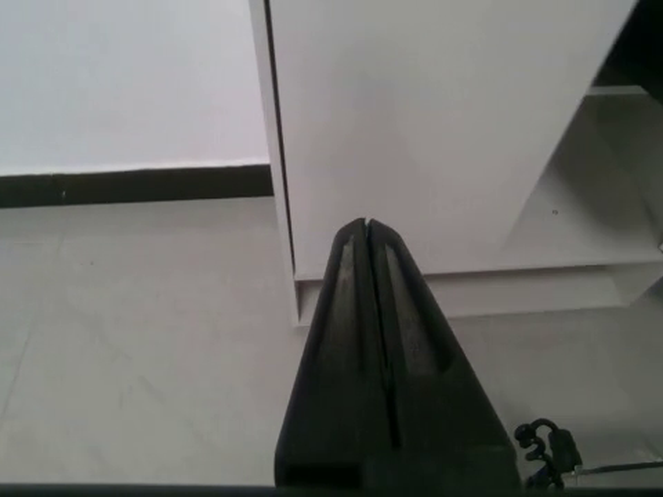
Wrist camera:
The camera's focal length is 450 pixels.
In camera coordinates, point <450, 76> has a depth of 14.1 in.
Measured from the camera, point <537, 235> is 24.3 in away.
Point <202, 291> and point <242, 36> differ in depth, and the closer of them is point <242, 36>.
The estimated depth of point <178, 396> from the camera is 24.7 in.
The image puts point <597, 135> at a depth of 28.3 in.
